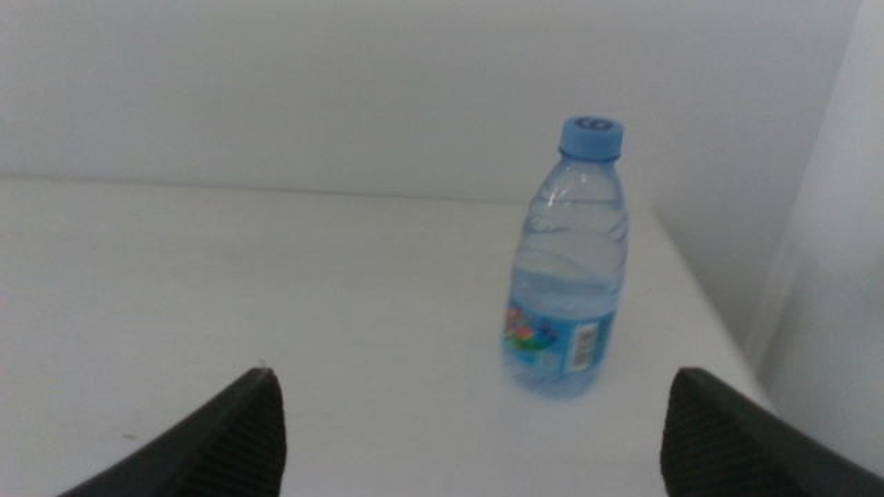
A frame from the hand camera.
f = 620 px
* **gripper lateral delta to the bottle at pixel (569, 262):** Right by 6.3 cm
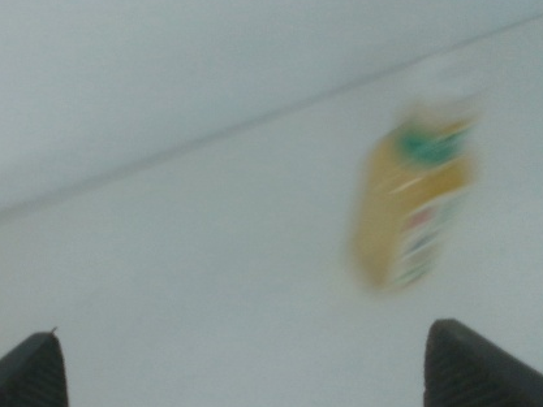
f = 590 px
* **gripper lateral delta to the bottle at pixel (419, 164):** Right by 11.8 cm
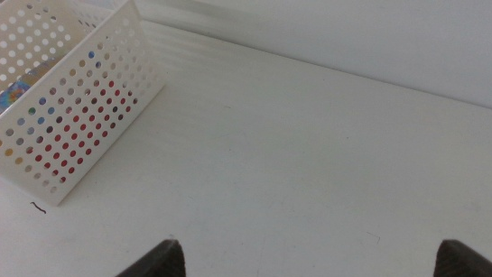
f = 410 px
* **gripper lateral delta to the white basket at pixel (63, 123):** Left by 26.1 cm
